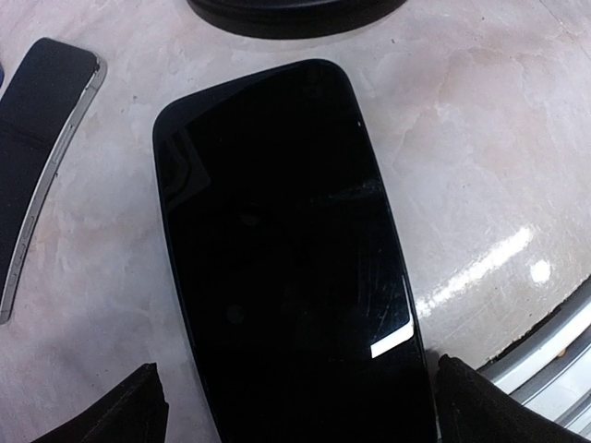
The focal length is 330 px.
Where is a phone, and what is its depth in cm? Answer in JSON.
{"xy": [294, 288], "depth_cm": 9.7}
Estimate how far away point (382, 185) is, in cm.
9.8
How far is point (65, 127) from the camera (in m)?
0.112
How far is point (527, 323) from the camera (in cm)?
9.3
